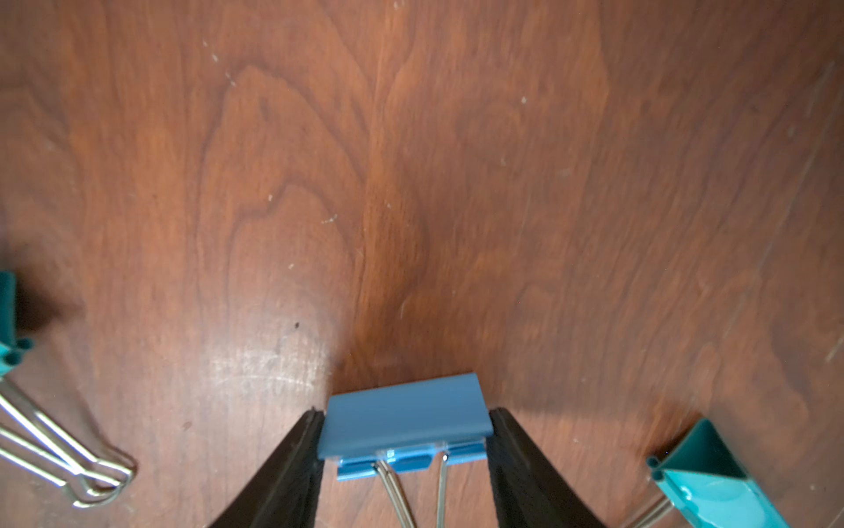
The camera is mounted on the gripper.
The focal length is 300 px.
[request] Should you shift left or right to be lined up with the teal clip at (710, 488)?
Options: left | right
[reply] right
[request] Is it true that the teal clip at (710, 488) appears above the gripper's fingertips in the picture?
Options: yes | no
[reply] no
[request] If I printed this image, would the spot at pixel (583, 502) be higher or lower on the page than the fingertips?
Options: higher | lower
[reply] lower
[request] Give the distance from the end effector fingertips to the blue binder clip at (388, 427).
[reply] 0.5 in.
